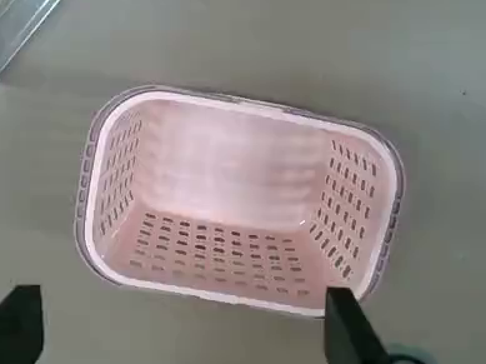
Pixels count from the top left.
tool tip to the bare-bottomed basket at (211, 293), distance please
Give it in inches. 13.3 inches.
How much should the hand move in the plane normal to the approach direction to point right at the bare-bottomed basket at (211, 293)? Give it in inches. Right: 0.1 inches / down: 5.6 inches.
